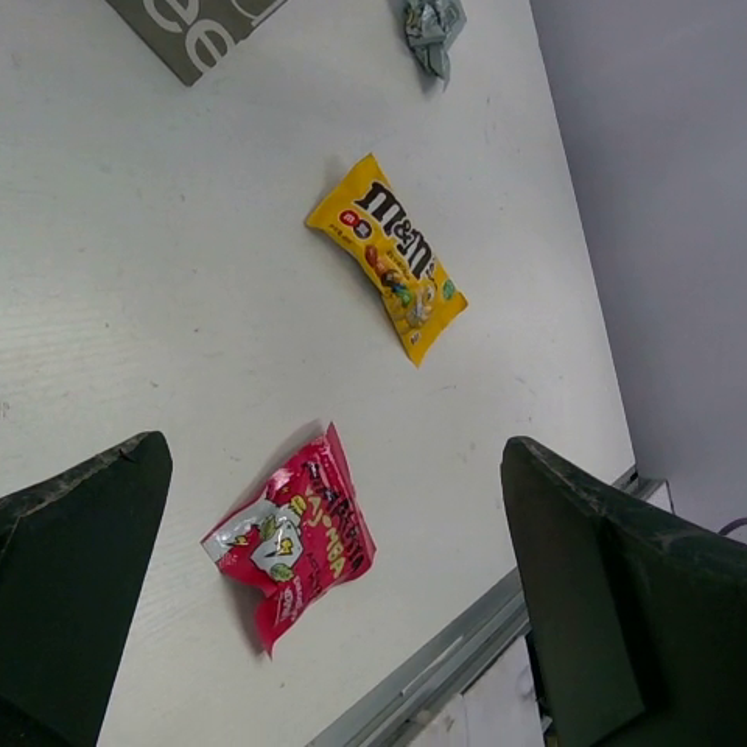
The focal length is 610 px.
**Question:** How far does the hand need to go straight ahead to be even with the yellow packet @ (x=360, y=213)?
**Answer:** 23.6 centimetres

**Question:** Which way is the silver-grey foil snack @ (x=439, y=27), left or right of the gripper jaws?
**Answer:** right

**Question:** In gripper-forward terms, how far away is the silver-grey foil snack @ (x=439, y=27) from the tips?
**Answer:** 43.9 centimetres

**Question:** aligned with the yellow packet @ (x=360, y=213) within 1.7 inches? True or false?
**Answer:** false

